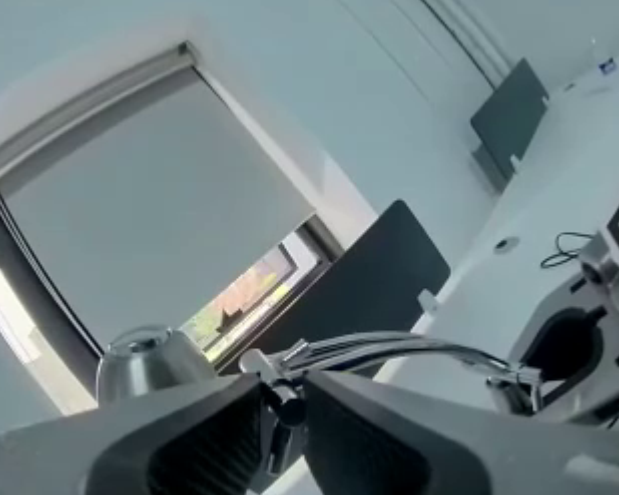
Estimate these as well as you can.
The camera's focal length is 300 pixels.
(1) How far is pixel [199, 167] from me, looking through this camera?
Solution: 79.6 centimeters
(2) Would pixel [165, 125] be more than 150 centimeters from the camera in this shot?
Solution: nope
(3) Could you figure out which of pixel [273, 291] and pixel [335, 23] is farther away?
Solution: pixel [273, 291]
(4) i need the depth for pixel [349, 189]
Solution: 77.2 centimeters
(5) Please tell me the depth of pixel [67, 127] as seen from the camera.
Solution: 64.5 centimeters
